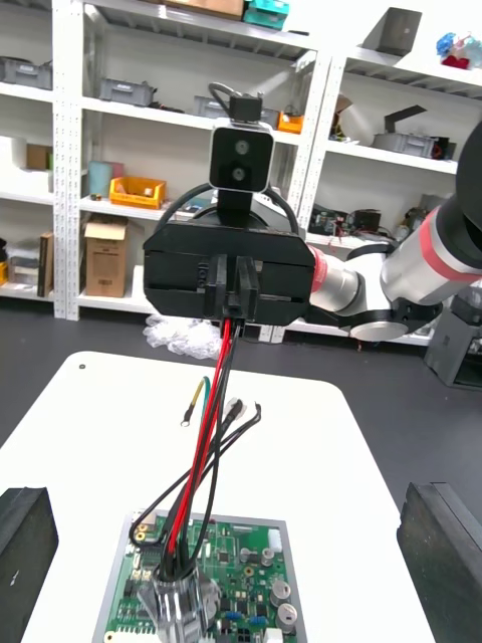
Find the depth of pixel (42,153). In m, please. Roughly 2.67 m.
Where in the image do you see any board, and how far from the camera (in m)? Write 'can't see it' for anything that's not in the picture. (232,592), 0.40 m
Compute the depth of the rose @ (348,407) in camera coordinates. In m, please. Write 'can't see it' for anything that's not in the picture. can't see it
